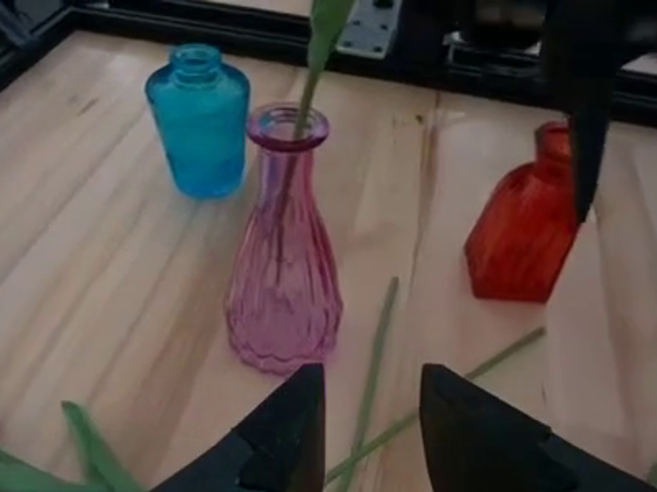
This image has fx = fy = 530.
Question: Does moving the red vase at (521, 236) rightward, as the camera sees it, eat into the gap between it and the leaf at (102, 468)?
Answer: no

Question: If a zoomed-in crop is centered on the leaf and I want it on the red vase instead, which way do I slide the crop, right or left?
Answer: right

